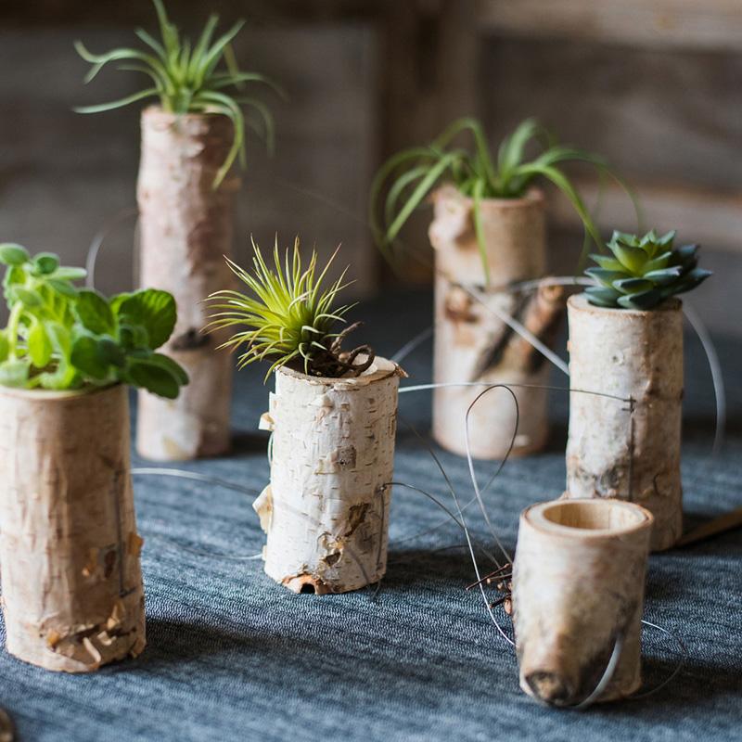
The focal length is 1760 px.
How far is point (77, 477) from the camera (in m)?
0.610
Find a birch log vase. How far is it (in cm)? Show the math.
Pixel: (186, 276)
Endpoints: (184, 115), (189, 457)
Size in pixels = √((189 - 184)² + (457 - 115)²) = 342 px
Real size ≈ 15.3 cm
Depth = focal length × real size / size in pixels = 1760 × 15.3 / 342 = 78.7 cm
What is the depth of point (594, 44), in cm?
107.6
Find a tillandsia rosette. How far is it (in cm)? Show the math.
Pixel: (478, 177)
Endpoints: (372, 192), (606, 162)
Size in pixels = √((606 - 372)² + (192 - 162)²) = 236 px
Real size ≈ 11.0 cm
Depth = focal length × real size / size in pixels = 1760 × 11.0 / 236 = 82.0 cm
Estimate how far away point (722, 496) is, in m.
0.783
